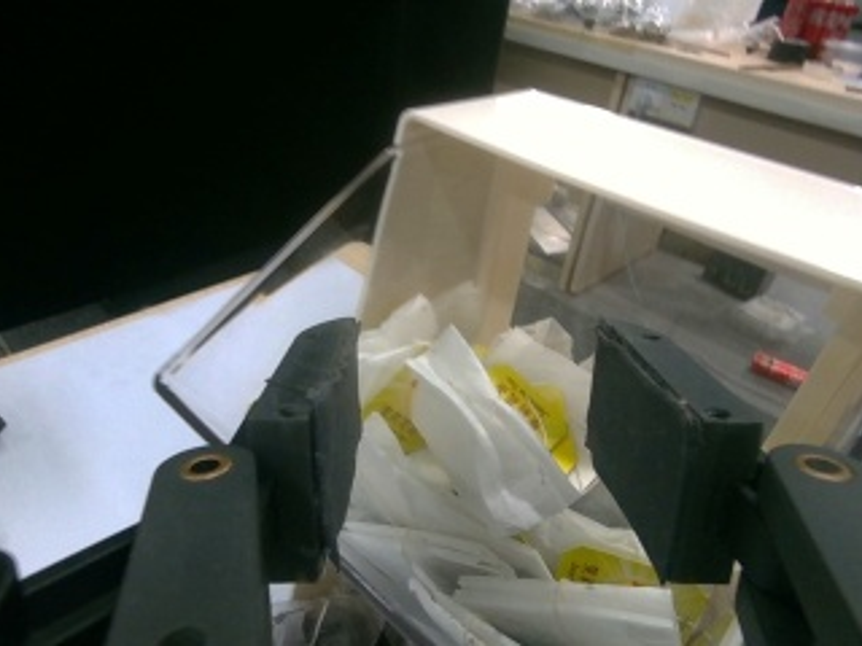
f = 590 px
how far is it the yellow tag at pixel <534, 399> to the thin white packet at pixel <515, 491>
(Unit: inches) Reply in plain English.
They're about 2.6 inches apart.
What's the physical length of the thin white packet at pixel <515, 491>, in inches? Reply in plain English.
That's around 1.5 inches.
The thin white packet at pixel <515, 491> and the yellow tag at pixel <534, 399>: which one is nearer to the camera? Reply in plain English.
It looks like the thin white packet is nearer.
